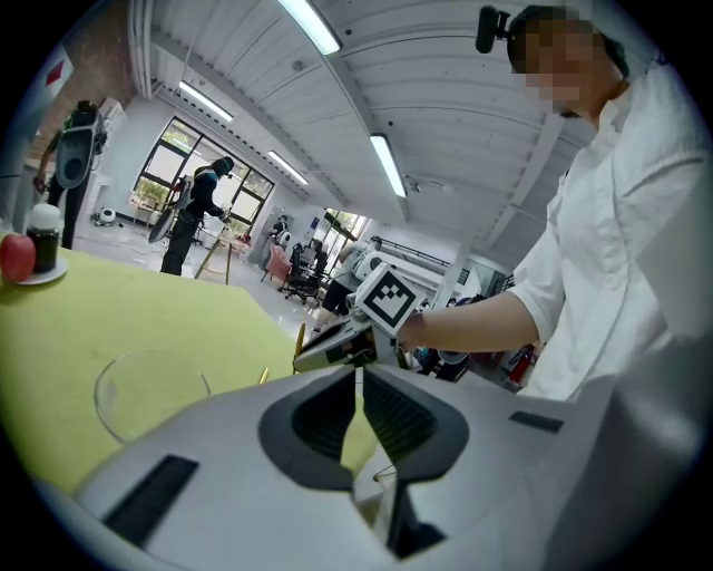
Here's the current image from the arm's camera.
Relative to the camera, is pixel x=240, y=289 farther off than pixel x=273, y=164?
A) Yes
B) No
B
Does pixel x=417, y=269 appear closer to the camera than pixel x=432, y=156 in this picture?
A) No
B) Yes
A
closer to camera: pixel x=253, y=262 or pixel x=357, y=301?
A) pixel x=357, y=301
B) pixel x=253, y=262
A
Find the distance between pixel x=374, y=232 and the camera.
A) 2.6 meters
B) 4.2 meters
B
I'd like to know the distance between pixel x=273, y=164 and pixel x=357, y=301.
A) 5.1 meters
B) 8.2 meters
A
